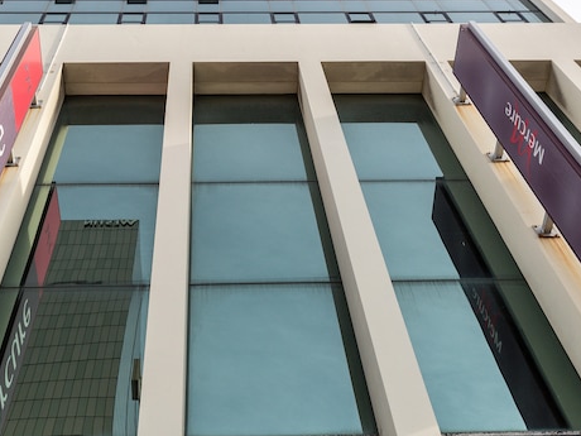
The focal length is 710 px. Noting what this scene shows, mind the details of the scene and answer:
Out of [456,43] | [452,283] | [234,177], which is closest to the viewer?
[452,283]

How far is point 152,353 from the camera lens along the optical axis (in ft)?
21.1

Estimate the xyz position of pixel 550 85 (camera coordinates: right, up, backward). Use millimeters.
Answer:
(4209, 2170, -11872)

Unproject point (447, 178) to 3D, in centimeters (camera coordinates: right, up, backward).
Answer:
(216, 55, -1004)

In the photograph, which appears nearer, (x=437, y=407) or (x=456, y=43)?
(x=437, y=407)

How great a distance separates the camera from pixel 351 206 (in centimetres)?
833

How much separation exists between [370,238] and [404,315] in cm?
90

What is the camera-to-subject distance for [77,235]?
8733 millimetres

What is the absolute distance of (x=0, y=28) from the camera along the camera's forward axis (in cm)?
1163

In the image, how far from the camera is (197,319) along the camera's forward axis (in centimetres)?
766

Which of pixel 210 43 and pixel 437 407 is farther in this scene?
pixel 210 43

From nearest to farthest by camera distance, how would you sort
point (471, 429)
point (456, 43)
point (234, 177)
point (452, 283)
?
point (471, 429) < point (452, 283) < point (234, 177) < point (456, 43)

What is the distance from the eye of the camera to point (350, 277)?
301 inches

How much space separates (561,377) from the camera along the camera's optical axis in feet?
23.7

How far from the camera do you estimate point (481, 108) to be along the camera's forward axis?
9.71m

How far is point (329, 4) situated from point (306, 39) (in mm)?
8267

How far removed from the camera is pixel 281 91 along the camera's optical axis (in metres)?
11.6

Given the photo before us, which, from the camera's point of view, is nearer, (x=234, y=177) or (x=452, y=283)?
(x=452, y=283)

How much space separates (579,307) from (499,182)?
2.17 metres

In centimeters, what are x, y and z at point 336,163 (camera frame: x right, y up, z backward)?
(58, 70, -916)

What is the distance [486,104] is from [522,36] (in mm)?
3238

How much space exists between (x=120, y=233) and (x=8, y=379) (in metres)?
2.54

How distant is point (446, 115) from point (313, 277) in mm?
3943
